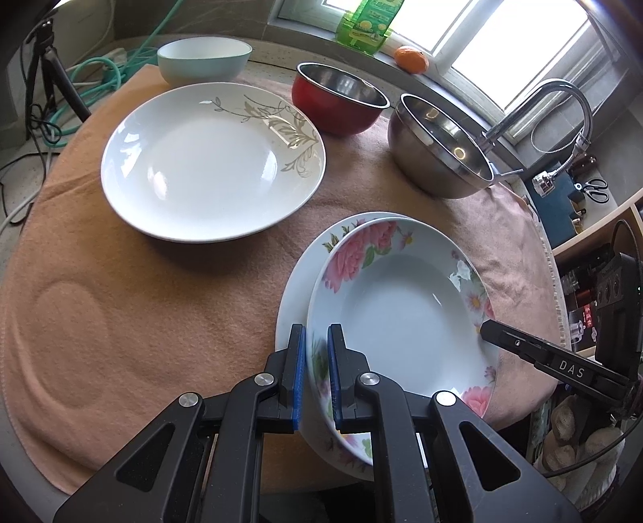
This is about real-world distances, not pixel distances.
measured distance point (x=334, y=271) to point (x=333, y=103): 16.5cm
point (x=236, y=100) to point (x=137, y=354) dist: 23.5cm
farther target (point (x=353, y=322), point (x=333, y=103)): point (x=333, y=103)
